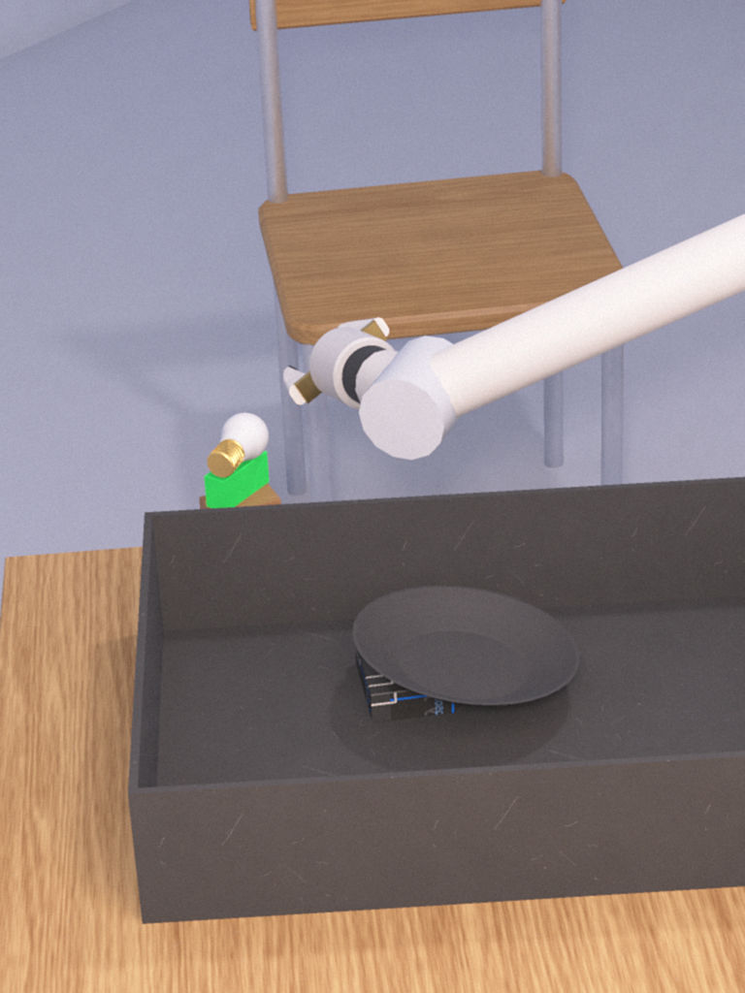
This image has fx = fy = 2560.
What is the depth value of the point at [500, 724]?
=> 6.9 feet
Say which is more distant from the camera: the point at [714, 972] or the plate at [466, 645].
=> the plate at [466, 645]
Say which is nearer to the lens: the block at [237, 483] or the point at [98, 344].
=> the block at [237, 483]
Is it the point at [464, 292] or the point at [282, 613] that's farther from the camera?
=> the point at [464, 292]
Tell me the distance from the viewpoint to the bulb at [238, 443].
=> 7.3 feet
Depth estimate for the point at [191, 407], please.
=> 13.0 feet
